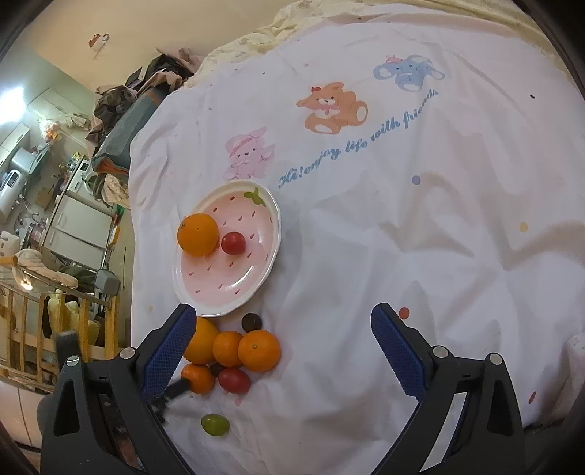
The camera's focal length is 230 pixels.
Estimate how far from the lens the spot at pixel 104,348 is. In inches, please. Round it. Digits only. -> 42
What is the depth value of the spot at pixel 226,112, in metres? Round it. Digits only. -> 0.46
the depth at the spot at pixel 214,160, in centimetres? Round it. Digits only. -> 40
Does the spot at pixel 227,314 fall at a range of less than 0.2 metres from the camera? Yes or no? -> No
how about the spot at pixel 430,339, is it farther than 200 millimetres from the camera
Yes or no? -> No
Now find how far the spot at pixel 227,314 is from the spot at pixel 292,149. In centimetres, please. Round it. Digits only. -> 24
